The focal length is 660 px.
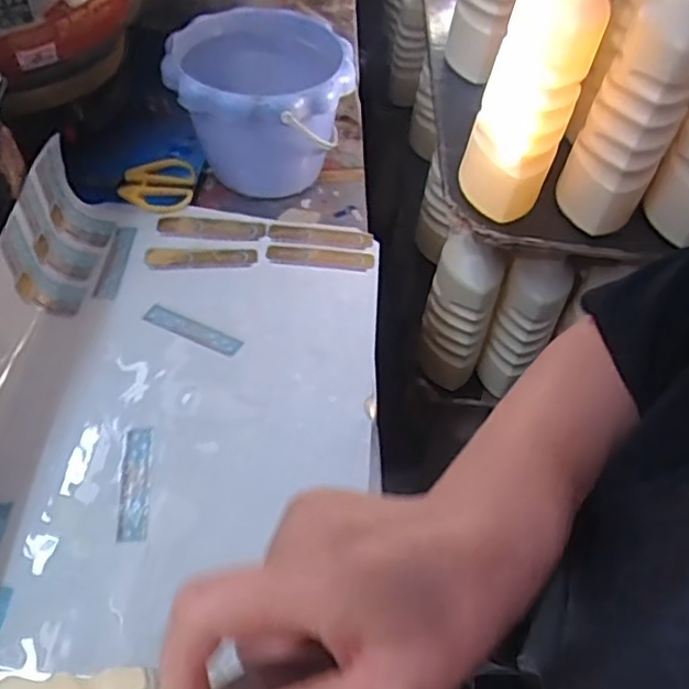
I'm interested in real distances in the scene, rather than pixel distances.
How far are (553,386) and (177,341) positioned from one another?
300mm

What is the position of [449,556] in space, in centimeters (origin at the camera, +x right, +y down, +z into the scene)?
(3.7, 7.5, 22.2)

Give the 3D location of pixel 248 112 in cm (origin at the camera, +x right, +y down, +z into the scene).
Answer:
(-7.4, -17.8, 54.1)

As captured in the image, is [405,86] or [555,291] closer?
[555,291]

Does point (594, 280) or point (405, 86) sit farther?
point (405, 86)

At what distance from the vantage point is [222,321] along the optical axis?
0.533 metres

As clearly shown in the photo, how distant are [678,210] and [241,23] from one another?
41.5cm

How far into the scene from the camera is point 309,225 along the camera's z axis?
61.4cm

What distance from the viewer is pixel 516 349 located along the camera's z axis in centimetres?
74.1

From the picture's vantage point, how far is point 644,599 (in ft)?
0.788

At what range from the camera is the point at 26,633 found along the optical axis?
1.254 ft

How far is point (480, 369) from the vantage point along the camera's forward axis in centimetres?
81.2

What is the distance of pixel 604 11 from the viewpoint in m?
0.496

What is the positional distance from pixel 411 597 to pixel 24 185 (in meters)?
0.456

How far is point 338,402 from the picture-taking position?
1.596 ft

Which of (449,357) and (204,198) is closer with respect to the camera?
(204,198)

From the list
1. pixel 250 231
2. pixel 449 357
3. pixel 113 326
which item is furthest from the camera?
pixel 449 357

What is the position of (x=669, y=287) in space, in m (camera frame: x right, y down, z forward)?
(0.164, -0.027, 0.328)

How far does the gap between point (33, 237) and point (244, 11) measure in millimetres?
266

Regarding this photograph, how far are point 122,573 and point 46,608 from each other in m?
0.046

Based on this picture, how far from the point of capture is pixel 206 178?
2.124 ft

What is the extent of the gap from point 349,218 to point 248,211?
0.091 metres

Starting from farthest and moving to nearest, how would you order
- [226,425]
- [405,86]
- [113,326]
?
[405,86], [113,326], [226,425]
